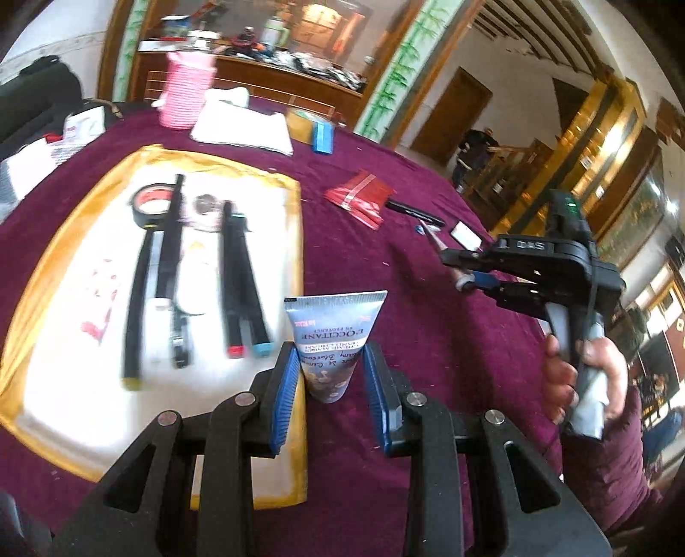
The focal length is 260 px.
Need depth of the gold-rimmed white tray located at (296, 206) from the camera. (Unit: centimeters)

24.1

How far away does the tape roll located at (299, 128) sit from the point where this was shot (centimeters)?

47.6

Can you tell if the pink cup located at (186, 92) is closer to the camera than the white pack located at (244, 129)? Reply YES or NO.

YES

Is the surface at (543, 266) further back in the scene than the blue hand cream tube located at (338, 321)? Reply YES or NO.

YES

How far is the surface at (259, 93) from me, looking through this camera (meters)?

0.959

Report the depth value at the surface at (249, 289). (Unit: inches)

7.4

